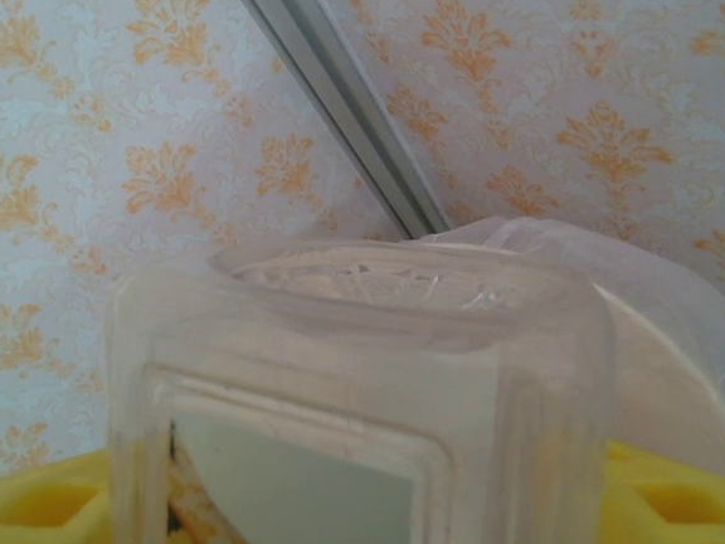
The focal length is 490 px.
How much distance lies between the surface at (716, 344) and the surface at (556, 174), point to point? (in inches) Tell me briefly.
As the crow flies, the surface at (716, 344) to the surface at (556, 174) is 6 in.
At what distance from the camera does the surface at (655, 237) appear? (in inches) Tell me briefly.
Measured from the camera, the surface at (655, 237) is 11 in away.
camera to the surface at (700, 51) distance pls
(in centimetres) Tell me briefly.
The distance between the lens and the surface at (700, 51) is 18 cm.
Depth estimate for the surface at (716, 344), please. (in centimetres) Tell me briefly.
The distance from the camera to the surface at (716, 344) is 16 cm.
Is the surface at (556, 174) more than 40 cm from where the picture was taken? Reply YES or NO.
NO.
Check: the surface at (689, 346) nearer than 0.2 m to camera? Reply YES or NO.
YES.
